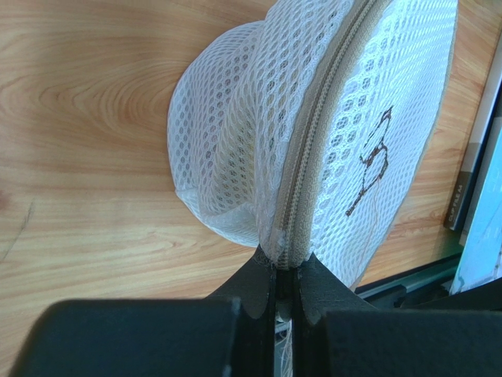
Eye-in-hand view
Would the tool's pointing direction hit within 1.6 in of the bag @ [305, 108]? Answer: Nope
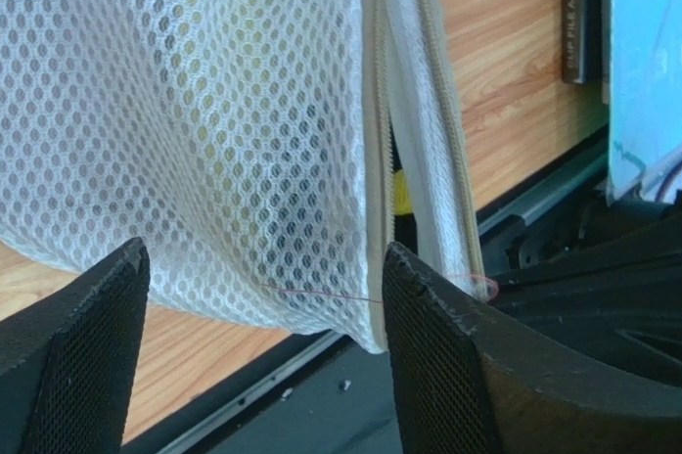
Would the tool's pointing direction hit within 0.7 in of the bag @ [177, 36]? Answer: Nope
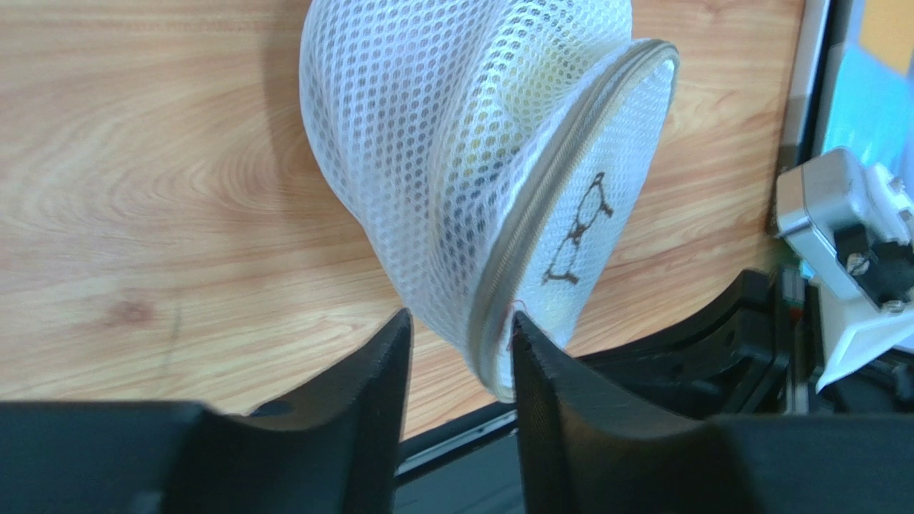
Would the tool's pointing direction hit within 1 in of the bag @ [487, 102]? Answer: Nope
